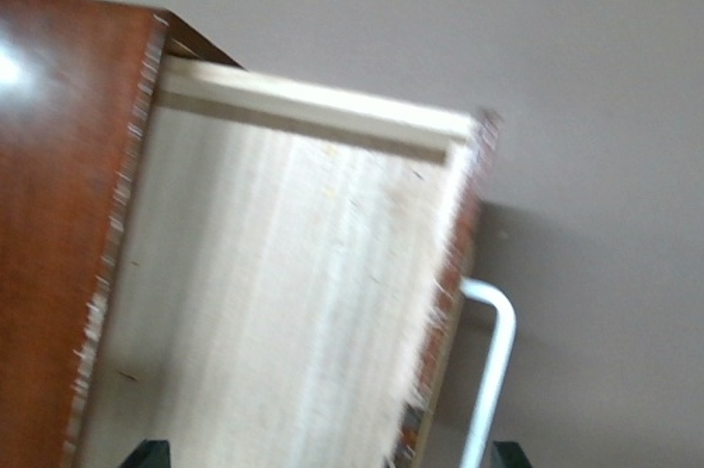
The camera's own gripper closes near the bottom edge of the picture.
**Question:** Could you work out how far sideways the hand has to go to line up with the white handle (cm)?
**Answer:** right by 7.6 centimetres

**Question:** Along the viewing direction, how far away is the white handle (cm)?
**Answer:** 28.1 centimetres

